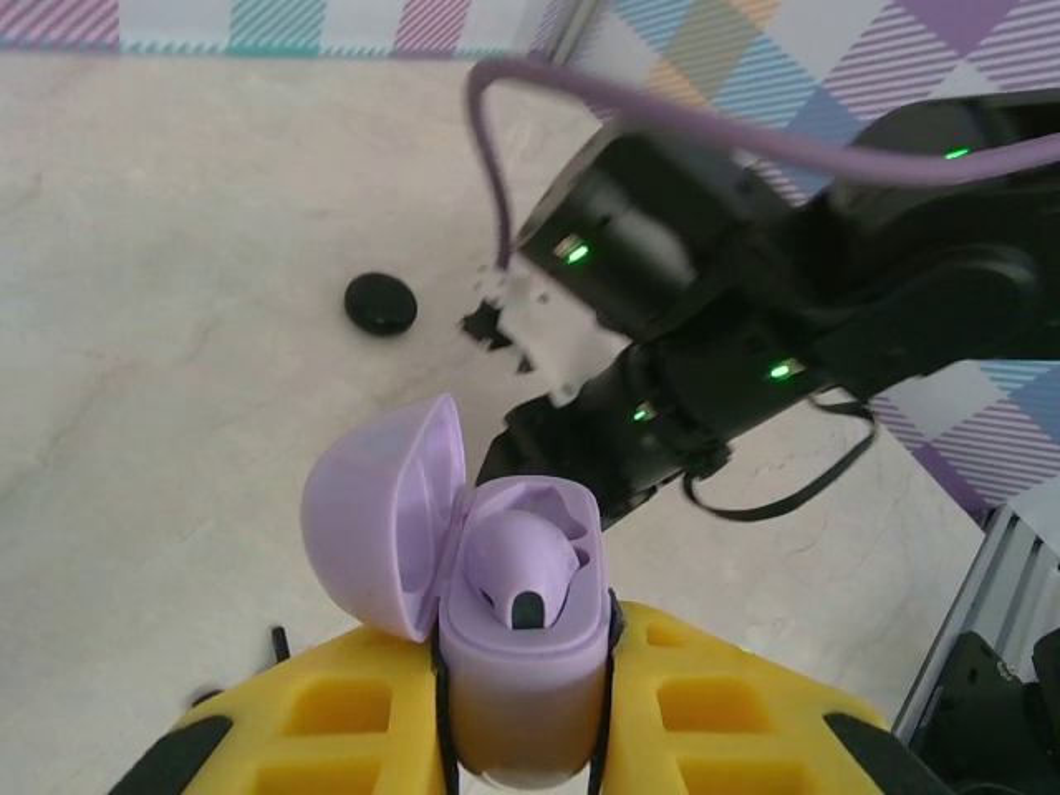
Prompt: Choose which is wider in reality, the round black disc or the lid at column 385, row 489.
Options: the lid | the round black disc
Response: the round black disc

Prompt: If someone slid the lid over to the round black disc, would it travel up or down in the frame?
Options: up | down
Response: up

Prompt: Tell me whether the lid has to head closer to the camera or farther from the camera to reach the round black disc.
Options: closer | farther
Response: farther

